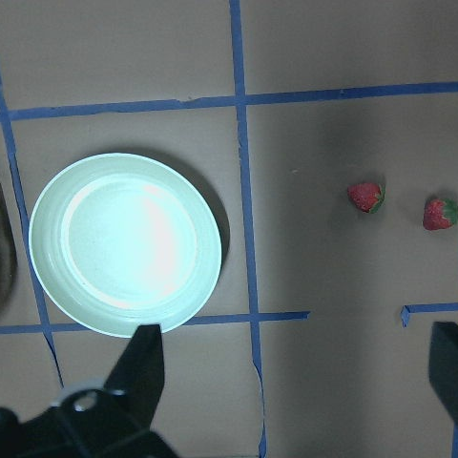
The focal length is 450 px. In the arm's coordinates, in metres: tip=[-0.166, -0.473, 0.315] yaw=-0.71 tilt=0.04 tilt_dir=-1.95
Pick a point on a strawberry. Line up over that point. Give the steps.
Strawberry: at (366, 196)
Going straight down, the gripper lands at: (277, 192)
Offset right in the picture ~ 0.087 m
Offset up in the picture ~ 0.000 m
Picture right, in the arm's axes = (cos(yaw), sin(yaw)) = (cos(-0.71), sin(-0.71)) = (0.758, -0.652)
Picture up, in the arm's axes = (-sin(yaw), cos(yaw)) = (0.652, 0.758)
Move = offset right * picture right + offset up * picture up = 0.087 * (0.758, -0.652) + 0.000 * (0.652, 0.758) = (0.066, -0.057) m
Goal = tip + move = (-0.166, -0.473) + (0.066, -0.057) = (-0.100, -0.530) m
Length of the move = sqrt(0.066**2 + (-0.057)**2) = 0.087 m
Already lined up (within 0.02 m)? 0.087 >= 0.02, so no
